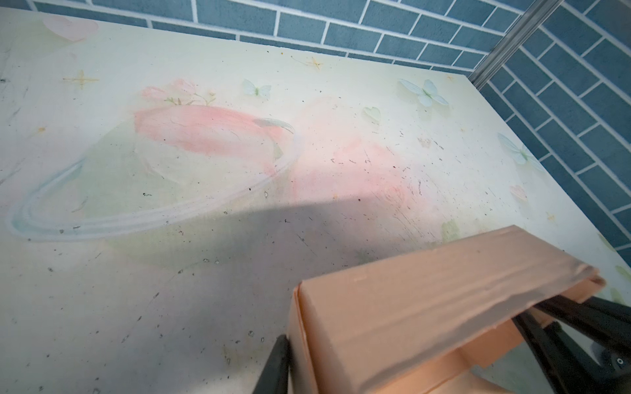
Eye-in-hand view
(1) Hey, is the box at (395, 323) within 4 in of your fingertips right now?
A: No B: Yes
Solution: B
